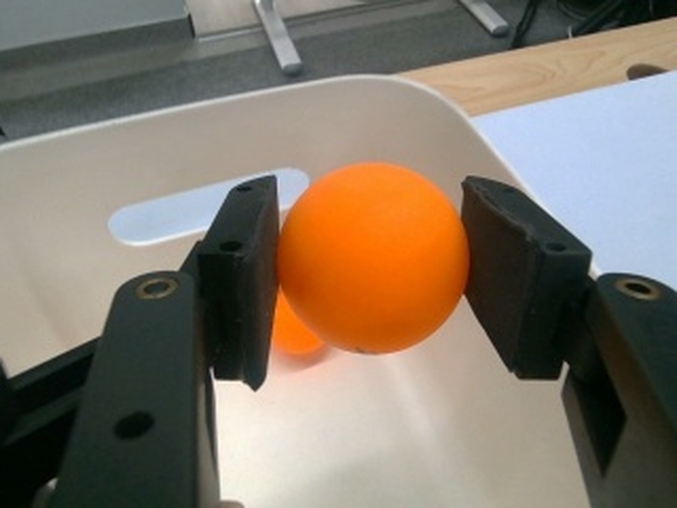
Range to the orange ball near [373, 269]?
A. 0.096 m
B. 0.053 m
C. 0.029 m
A
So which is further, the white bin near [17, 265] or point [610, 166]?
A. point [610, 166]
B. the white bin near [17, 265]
A
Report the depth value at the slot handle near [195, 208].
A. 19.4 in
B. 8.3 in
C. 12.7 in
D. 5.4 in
C
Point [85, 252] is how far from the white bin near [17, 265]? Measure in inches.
0.9 in
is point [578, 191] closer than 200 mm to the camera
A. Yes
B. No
B
